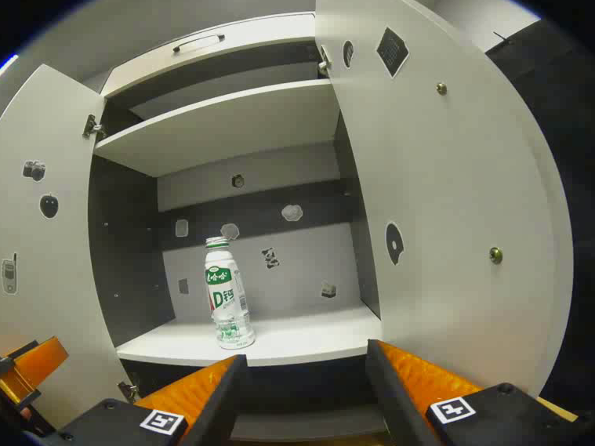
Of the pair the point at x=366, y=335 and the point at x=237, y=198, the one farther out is the point at x=237, y=198.
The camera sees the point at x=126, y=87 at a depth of 15 inches.
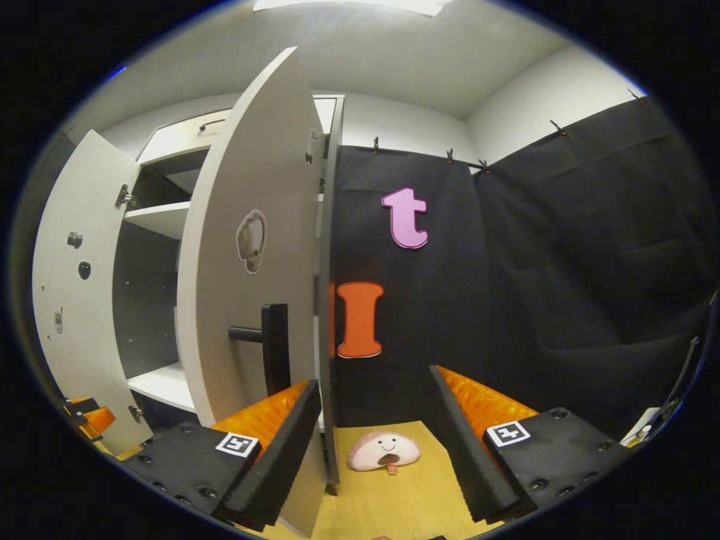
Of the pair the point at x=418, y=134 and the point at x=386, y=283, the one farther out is the point at x=418, y=134.
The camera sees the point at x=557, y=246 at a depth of 25 inches.
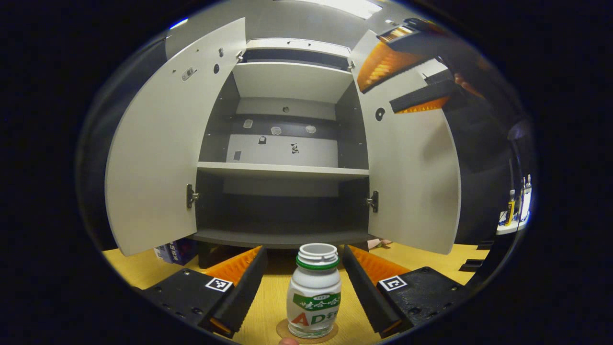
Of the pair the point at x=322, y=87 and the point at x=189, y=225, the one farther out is the point at x=322, y=87.
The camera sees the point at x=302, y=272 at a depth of 4 inches.
